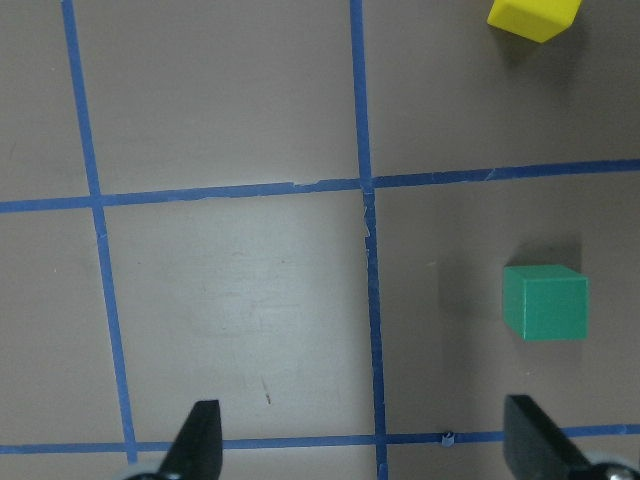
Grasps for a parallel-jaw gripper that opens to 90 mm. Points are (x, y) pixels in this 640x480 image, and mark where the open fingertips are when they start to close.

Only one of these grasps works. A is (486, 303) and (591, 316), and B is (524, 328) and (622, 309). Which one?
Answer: A

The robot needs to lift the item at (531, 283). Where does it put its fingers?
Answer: [[486, 311], [592, 289]]

